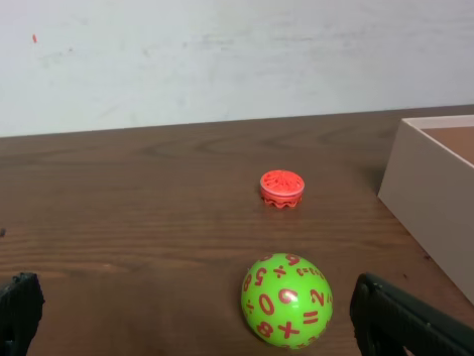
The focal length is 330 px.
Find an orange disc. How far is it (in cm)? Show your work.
Position in the image: (281, 183)
Endpoints: (260, 188), (303, 188)
Span in pixels = 303 − 260 = 43 px
Actual span ≈ 4.9 cm
Depth = focal length × actual span ÷ span in pixels = 330 × 4.9 ÷ 43 = 37.6 cm
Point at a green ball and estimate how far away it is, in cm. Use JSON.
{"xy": [285, 304], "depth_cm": 21.2}
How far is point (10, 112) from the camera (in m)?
0.58
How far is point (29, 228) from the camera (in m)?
0.38
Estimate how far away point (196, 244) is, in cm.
34.3
